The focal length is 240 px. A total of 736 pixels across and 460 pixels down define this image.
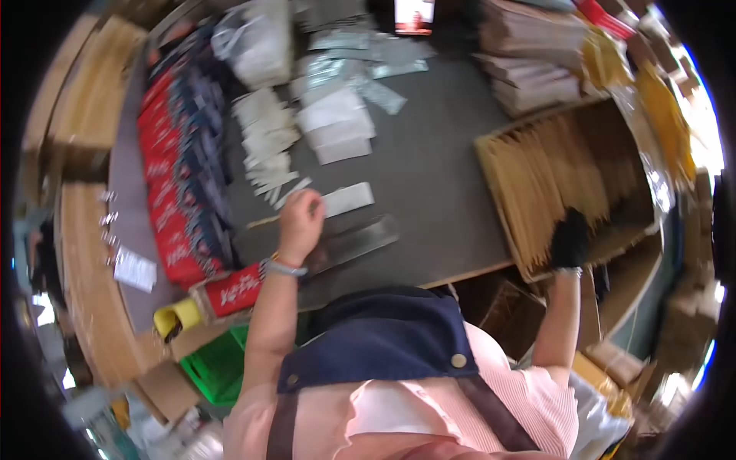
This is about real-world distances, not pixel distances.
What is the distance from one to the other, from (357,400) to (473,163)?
41.7cm

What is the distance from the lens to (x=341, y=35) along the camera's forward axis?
1.283 ft

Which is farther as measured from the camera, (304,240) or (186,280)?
(186,280)

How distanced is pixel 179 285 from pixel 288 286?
1.357 feet

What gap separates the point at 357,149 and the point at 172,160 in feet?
1.487

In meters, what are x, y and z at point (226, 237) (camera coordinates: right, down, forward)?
(-0.316, 0.024, 0.450)

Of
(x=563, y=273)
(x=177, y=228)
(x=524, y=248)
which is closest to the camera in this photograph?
(x=563, y=273)

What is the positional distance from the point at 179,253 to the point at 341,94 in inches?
20.68

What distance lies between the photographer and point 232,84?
0.425 metres

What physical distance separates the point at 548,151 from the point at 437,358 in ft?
1.357

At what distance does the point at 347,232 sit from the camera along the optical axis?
44.7 centimetres

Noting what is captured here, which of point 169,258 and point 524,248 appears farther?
point 169,258

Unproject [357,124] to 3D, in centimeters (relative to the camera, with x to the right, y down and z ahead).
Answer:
(-2.4, -19.0, 40.6)

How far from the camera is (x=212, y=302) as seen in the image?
0.451m

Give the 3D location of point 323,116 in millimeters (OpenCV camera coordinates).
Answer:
(-83, -196, 381)

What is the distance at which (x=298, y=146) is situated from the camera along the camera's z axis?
0.453 meters

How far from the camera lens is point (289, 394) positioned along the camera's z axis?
0.192 meters

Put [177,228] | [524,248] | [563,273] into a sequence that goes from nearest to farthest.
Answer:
[563,273]
[524,248]
[177,228]

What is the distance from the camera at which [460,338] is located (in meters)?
0.228

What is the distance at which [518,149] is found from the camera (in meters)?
0.362

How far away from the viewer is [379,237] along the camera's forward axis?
1.438 ft

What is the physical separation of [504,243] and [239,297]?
1.911 feet

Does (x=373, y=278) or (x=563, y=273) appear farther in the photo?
(x=373, y=278)
